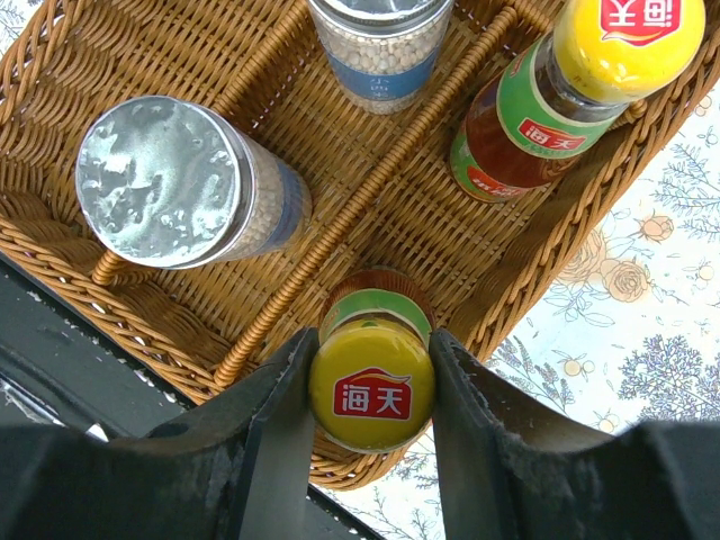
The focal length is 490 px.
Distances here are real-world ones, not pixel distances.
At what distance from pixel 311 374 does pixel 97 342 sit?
0.905 ft

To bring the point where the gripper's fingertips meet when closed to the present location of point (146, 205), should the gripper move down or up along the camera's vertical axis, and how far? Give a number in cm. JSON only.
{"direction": "up", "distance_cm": 4.1}

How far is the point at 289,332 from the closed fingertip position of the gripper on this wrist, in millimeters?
177

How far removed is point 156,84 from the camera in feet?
1.017

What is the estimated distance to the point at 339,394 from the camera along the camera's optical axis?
0.119 metres

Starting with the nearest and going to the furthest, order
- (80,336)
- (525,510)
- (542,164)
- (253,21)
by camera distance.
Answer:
(525,510)
(542,164)
(253,21)
(80,336)

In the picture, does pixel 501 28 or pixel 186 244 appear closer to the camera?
pixel 186 244

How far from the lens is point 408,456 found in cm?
33.1

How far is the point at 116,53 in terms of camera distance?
11.80 inches

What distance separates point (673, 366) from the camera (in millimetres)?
316

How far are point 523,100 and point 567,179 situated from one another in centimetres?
15.4

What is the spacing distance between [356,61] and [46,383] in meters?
0.302

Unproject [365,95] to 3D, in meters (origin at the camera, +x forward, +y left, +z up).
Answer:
(0.253, -0.003, 0.091)

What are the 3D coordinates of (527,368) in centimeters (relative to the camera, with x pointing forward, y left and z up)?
(32.2, -11.2, -6.6)

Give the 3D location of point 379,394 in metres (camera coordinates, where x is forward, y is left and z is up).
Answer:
(0.119, -0.005, -0.030)

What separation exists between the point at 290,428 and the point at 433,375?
42mm

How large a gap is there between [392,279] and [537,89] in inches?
2.96

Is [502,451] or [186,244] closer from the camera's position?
[502,451]

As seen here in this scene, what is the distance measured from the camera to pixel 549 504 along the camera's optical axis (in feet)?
0.160

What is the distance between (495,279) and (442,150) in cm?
8.8

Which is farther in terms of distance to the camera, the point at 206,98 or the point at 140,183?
the point at 206,98

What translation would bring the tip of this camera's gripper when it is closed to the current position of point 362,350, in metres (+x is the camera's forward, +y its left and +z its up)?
(-0.030, 0.003, 0.000)

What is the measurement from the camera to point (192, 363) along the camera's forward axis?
0.271m

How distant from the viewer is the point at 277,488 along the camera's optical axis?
81 mm

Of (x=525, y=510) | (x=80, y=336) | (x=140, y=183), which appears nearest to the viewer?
(x=525, y=510)

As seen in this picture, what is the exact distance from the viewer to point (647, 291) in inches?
12.30

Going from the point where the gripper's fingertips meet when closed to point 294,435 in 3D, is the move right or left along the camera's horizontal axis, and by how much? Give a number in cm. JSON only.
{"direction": "left", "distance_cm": 1.7}
